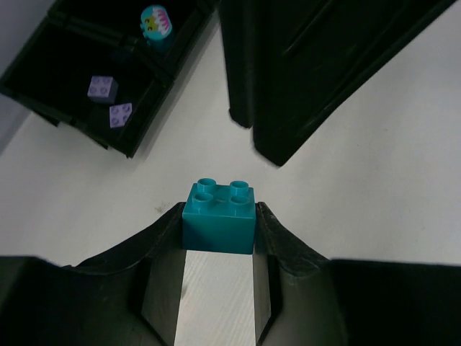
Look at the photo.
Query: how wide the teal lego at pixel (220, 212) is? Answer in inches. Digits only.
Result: 1.2
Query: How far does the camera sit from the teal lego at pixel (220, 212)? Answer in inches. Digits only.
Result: 4.8
